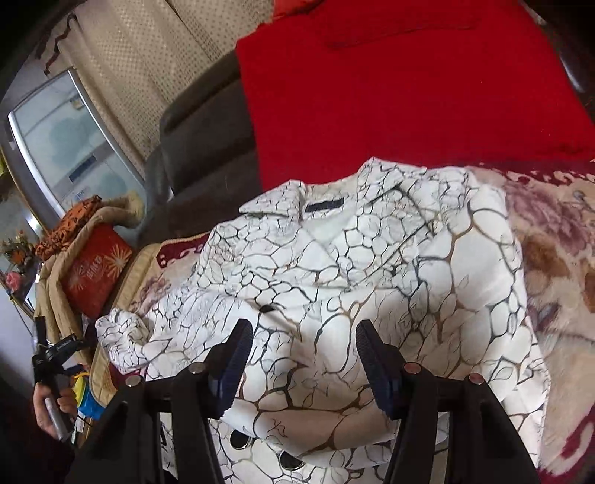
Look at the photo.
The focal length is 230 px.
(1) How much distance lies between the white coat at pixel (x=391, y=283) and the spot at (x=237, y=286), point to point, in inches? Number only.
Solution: 7.4
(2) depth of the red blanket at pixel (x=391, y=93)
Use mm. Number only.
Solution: 317
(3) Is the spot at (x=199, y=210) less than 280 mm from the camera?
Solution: No.
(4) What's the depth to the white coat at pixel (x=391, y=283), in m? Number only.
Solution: 0.202
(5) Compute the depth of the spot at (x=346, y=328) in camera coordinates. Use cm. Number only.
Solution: 19.4
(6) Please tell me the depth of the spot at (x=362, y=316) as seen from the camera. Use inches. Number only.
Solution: 7.6
